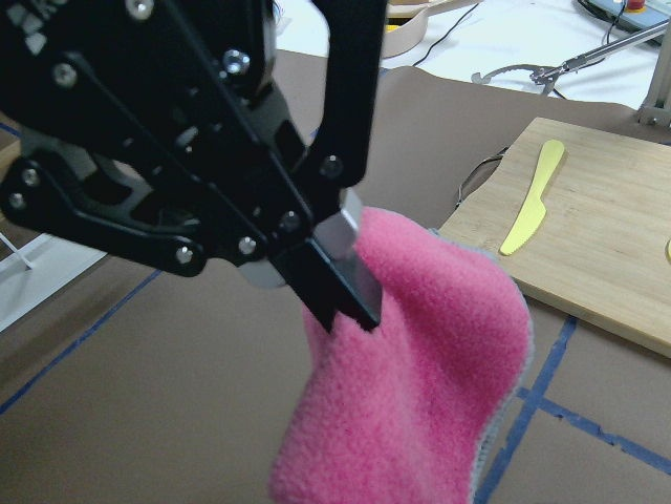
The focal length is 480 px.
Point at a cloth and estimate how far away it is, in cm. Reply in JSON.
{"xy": [396, 415], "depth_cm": 16.7}
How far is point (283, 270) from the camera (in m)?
0.145
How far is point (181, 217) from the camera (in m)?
0.142
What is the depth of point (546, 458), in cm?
34.0
